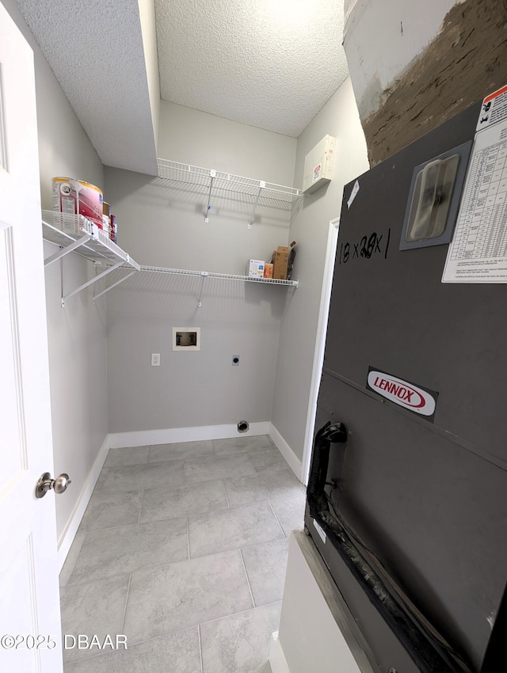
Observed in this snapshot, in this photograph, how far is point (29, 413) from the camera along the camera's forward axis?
2.24ft

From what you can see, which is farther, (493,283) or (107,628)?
(107,628)

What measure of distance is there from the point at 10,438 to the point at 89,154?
1.79 metres

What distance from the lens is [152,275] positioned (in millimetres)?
2186

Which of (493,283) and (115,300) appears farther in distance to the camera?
(115,300)

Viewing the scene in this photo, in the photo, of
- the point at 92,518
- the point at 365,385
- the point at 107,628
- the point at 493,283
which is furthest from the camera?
the point at 92,518

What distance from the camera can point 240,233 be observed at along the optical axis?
232cm

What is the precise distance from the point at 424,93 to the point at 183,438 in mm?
2734

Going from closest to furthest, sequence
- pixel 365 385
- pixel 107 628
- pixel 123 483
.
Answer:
pixel 365 385, pixel 107 628, pixel 123 483

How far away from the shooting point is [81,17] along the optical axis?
872 mm

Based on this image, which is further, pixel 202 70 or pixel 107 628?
pixel 202 70

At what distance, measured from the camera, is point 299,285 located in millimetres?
2238

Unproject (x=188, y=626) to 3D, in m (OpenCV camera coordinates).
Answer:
(-0.30, 1.33, 1.15)

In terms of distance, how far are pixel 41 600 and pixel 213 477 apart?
1.44 meters

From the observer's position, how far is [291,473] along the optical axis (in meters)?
2.21

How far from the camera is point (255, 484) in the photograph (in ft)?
6.72

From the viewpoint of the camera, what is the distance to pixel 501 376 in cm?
35

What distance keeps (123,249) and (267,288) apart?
1.29 m

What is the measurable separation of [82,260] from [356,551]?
1.98 m

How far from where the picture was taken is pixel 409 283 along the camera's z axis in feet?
1.61

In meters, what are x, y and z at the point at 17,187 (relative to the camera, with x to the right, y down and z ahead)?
(-0.56, -0.36, 0.60)

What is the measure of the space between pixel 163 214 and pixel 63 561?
94.1 inches

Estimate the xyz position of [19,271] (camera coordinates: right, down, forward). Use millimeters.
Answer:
(-573, -158, 618)
